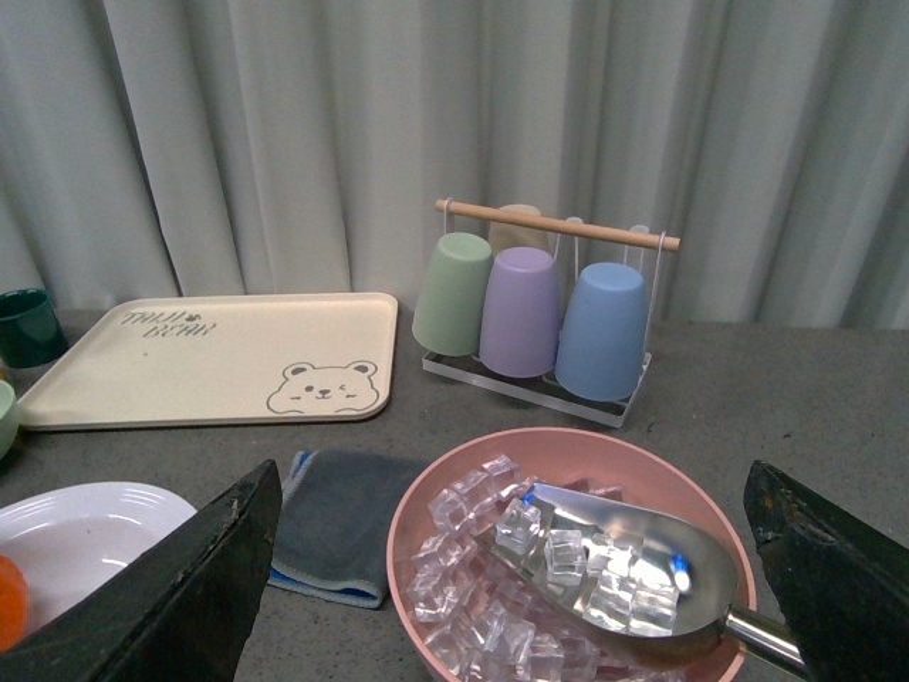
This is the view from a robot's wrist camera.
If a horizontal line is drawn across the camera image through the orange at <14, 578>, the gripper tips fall above it.
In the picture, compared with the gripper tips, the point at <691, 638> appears lower.
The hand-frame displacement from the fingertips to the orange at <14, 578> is 29cm to the left, 24cm down and 16cm forward.
